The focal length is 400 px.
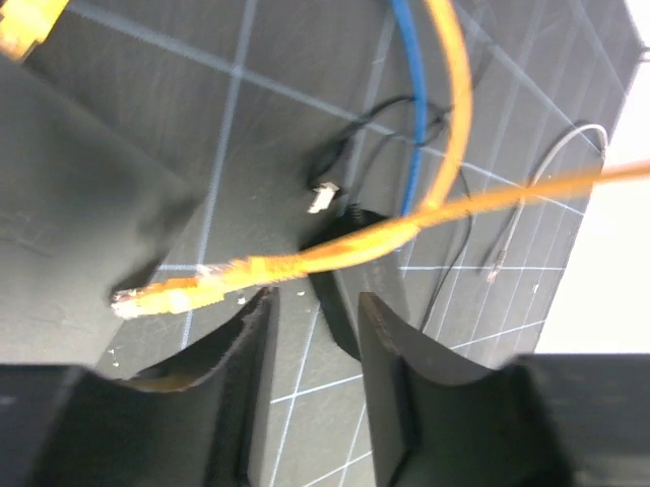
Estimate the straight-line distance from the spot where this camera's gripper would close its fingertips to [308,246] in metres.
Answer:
0.130

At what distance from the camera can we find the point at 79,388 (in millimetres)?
32

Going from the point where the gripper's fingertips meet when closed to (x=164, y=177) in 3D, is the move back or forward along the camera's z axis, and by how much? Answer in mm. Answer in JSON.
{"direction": "forward", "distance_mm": 22}

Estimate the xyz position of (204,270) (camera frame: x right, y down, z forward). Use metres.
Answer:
(-0.069, 0.014, 0.228)

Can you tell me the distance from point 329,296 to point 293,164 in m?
0.095

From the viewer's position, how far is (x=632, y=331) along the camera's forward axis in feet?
2.421

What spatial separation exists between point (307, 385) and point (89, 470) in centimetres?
30.9

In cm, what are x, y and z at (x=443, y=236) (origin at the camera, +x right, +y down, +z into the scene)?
(11.9, -0.9, 40.5)

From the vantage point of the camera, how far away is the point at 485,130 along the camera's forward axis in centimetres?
39.9

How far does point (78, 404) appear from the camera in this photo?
31 millimetres

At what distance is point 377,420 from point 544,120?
51.5cm

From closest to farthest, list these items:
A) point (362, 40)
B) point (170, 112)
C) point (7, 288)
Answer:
point (7, 288) < point (170, 112) < point (362, 40)

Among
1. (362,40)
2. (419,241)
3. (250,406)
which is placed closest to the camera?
(250,406)

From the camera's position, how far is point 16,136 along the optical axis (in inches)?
5.26

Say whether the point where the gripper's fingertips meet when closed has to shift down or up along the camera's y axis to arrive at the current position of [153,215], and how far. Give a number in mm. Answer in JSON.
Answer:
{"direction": "up", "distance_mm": 31}

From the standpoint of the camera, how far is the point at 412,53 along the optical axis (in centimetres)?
29.0

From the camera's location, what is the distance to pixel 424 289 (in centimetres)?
41.1

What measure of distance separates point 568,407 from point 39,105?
169 mm

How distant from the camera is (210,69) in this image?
7.74 inches

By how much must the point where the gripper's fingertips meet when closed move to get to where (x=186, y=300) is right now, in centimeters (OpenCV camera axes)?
(-5.9, 0.6, 2.9)

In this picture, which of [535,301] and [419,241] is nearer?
[419,241]

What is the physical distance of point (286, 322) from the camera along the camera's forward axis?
288 mm

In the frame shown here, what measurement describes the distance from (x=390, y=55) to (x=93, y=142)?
0.208 meters

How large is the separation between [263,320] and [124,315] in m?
0.101

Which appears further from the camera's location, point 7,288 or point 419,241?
point 419,241

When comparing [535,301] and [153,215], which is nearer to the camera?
[153,215]

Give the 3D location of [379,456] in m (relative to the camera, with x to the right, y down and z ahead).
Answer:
(0.012, 0.049, 0.092)
